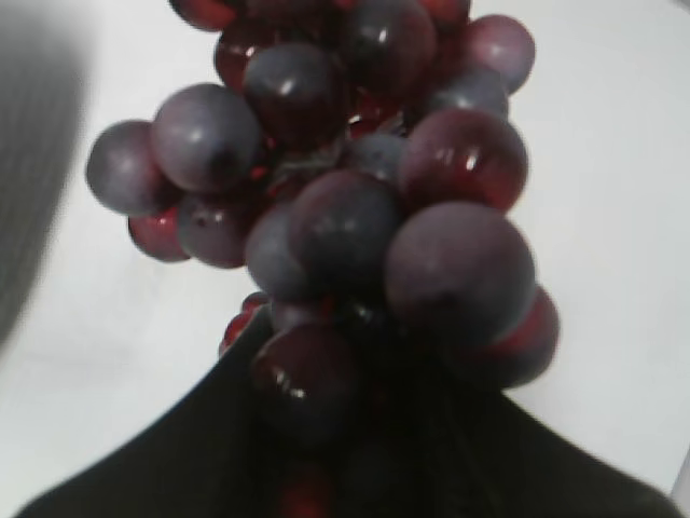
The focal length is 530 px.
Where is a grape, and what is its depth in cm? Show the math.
Pixel: (125, 178)
Edges: (90, 189), (153, 161)
Span in pixels = √((153 − 90)² + (189 − 161)²) = 69 px
Real span ≈ 1.4 cm
Depth = focal length × real span / span in pixels = 530 × 1.4 / 69 = 10.8 cm
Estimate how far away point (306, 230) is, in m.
0.088
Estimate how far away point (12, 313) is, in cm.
28.6
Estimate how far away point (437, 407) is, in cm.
7.9
